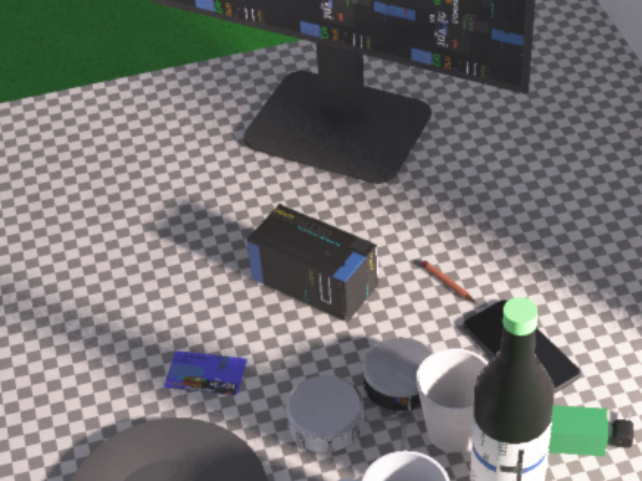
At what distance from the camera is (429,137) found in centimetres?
182.2

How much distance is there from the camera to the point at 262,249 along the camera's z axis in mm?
1604

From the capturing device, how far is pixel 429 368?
1449 millimetres

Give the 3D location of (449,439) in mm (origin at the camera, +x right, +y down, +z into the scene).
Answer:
(137, 211, 1445)

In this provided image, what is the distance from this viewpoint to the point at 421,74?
1.915m

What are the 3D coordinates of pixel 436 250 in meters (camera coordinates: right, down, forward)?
(0.142, 0.013, 1.677)

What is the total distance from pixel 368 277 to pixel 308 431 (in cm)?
23.1

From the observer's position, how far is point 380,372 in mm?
1505

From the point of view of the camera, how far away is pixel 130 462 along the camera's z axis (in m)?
1.473

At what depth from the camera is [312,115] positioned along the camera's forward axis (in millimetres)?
1851

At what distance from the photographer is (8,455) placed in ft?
4.918

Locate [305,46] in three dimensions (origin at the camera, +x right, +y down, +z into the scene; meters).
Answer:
(-0.022, -0.281, 1.973)

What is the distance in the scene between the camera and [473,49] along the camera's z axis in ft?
5.394
